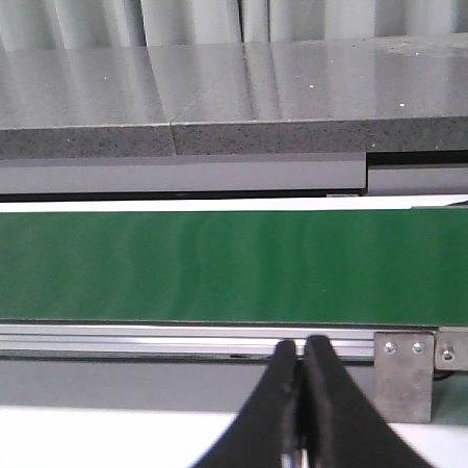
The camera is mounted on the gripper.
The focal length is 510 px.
<question>Give your best guess for how wide the metal bracket @ (401, 353) is. (in centimetres)</question>
<answer>3.2</answer>
